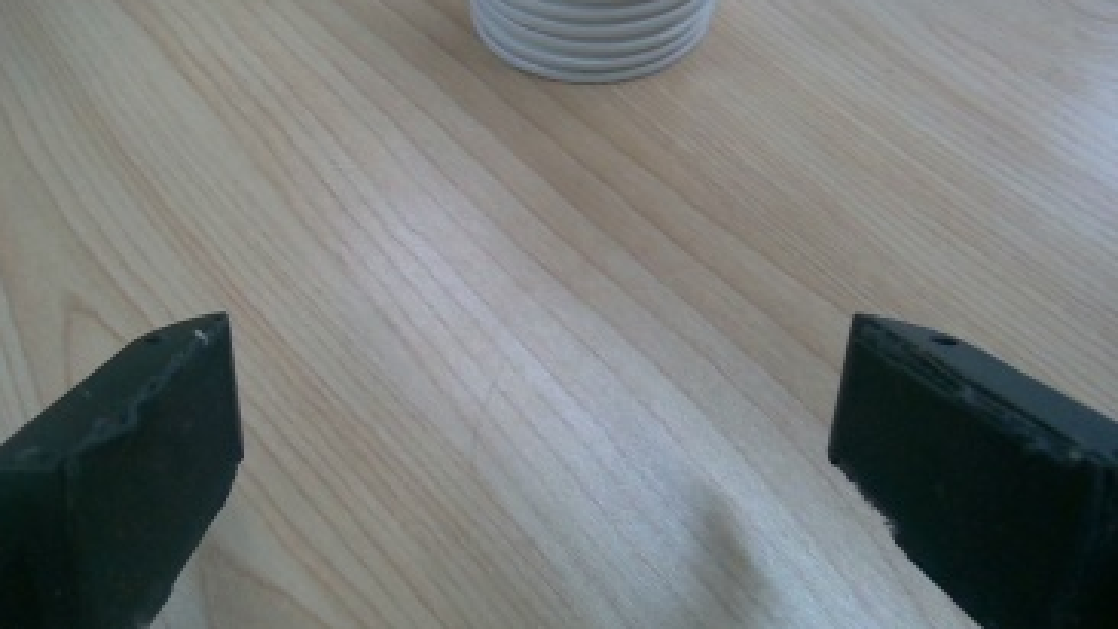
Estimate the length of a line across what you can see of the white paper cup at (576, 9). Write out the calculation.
Physical size ≈ 6.7 cm
Edges: (471, 9), (713, 9)
Apparent size = 713 - 471 = 242 px
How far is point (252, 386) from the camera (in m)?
0.145
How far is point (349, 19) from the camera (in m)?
0.207
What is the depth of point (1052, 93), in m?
0.175
